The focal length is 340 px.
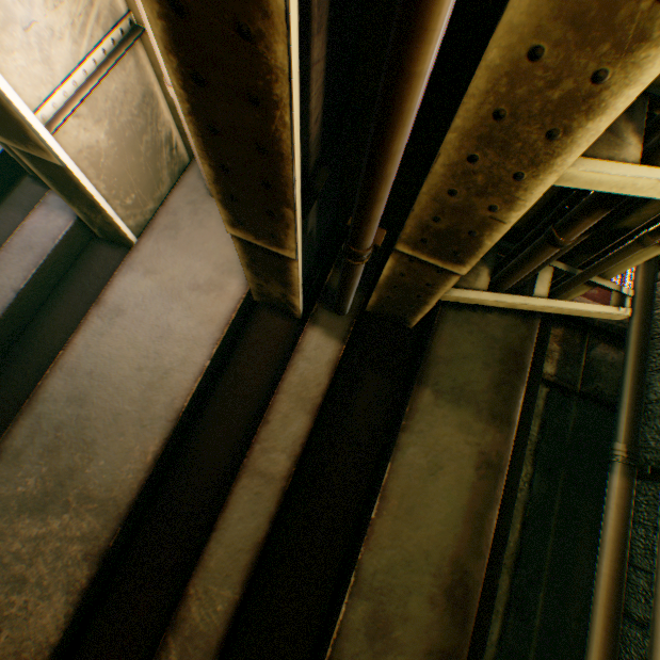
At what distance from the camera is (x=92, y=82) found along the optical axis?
3.10 m

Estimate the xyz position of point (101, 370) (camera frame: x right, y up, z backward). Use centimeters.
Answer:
(-252, -45, -376)

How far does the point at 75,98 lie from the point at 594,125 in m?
3.93

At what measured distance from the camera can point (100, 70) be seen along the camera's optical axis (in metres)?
3.15

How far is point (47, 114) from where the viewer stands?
9.52ft

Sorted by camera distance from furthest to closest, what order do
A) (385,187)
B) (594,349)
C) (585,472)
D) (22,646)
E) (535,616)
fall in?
(594,349) > (585,472) > (535,616) > (22,646) > (385,187)

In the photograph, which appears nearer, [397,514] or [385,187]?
[385,187]

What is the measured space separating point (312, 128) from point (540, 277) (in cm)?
306

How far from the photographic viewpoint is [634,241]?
3.07m

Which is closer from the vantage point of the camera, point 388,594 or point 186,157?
point 388,594

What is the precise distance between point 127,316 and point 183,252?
102 centimetres

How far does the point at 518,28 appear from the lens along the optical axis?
1.41 metres

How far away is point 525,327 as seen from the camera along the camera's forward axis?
4286 mm

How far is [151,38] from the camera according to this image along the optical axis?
2759mm

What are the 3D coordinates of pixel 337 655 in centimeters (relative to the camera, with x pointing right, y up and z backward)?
(7, -300, -312)

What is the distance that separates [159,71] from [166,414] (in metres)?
3.75

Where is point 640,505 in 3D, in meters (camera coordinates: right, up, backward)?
(3.00, -1.70, -3.29)

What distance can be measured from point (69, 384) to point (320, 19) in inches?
158

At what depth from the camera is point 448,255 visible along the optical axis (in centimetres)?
287

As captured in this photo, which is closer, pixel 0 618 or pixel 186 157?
pixel 0 618

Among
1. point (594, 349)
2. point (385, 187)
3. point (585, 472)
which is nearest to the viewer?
point (385, 187)

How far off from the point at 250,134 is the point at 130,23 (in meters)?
2.78

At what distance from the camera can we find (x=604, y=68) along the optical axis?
142 centimetres
